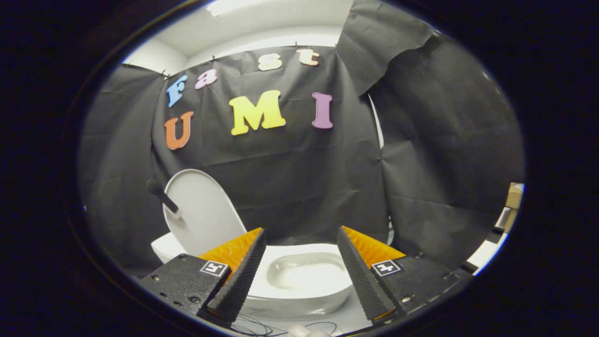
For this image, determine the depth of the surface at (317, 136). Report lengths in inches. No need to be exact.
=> 41 in
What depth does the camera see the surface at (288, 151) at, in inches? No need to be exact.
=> 41 in
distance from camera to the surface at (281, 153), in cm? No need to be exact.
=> 104 cm
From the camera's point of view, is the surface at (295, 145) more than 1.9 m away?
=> no
